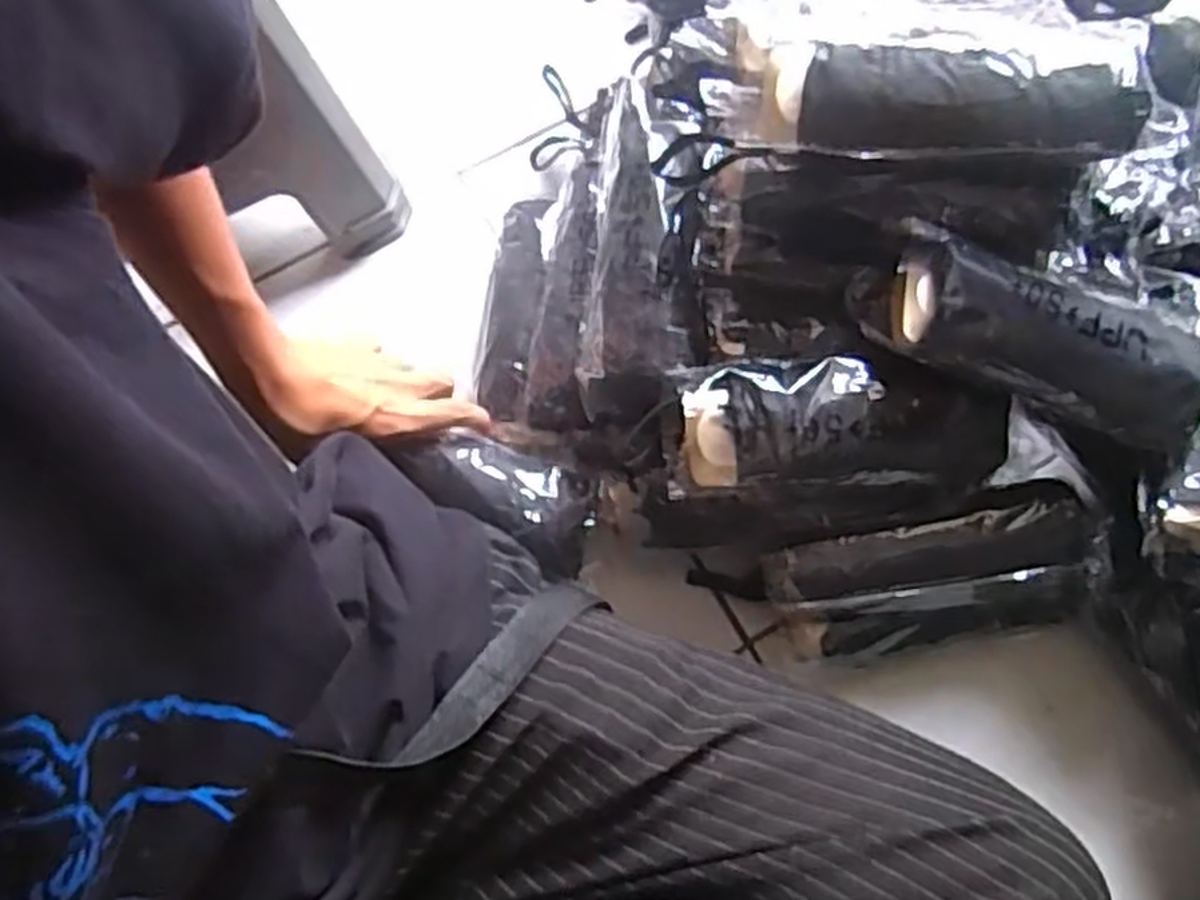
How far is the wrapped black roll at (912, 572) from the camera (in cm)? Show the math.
Endpoints: (780, 624), (1104, 537)
Real size ≈ 19.9 cm
Size in pixels = sqrt((1104 - 780)^2 + (624 - 537)^2) = 335 px
Focal length ≈ 930 px
Distance from the camera = focal length * real size / size in pixels = 930 * 19.9 / 335 = 55.2 cm
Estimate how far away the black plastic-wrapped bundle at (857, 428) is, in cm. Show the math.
Endpoints: (668, 434), (1008, 419)
Real size ≈ 18.5 cm
Size in pixels = sqrt((1008 - 668)^2 + (434 - 419)^2) = 340 px
Distance from the camera = focal length * real size / size in pixels = 930 * 18.5 / 340 = 50.6 cm
